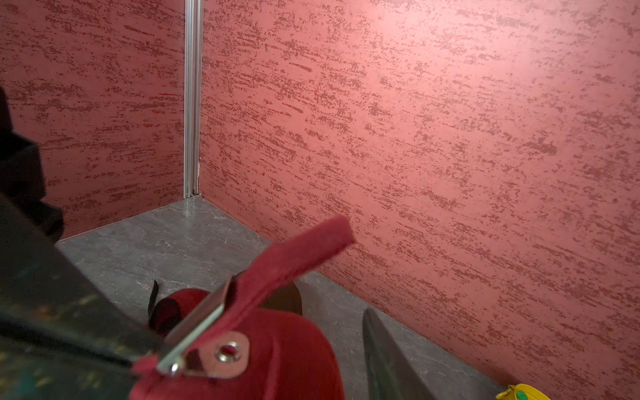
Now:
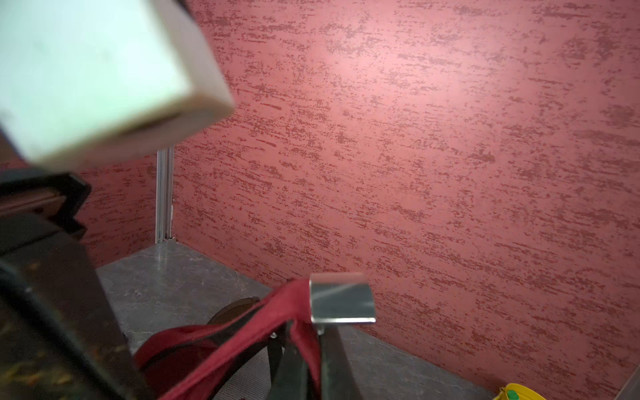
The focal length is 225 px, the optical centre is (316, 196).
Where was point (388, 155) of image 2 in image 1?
[426, 134]
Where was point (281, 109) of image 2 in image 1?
[311, 71]
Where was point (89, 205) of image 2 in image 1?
[123, 158]
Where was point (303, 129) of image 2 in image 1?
[333, 96]
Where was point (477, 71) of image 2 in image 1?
[559, 37]
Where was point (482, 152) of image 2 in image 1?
[542, 141]
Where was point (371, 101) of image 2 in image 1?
[415, 69]
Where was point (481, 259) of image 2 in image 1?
[514, 258]
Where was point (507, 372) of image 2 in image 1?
[518, 369]
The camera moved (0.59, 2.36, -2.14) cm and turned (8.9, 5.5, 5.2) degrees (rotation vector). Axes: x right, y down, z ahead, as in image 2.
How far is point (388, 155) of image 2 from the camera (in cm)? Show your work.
In image 1: (426, 134)
Lens distortion: small
Corrected for the turn = (426, 134) rotated by (-8.9, -5.5, -5.2) degrees = (393, 164)
Parallax in y = 164 − 155 = 9 px, too small to triangulate
Depth ≈ 48.8 cm
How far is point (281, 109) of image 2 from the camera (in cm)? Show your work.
In image 1: (311, 71)
Lens distortion: small, but non-square pixels can throw off triangulation
Depth ≈ 56.2 cm
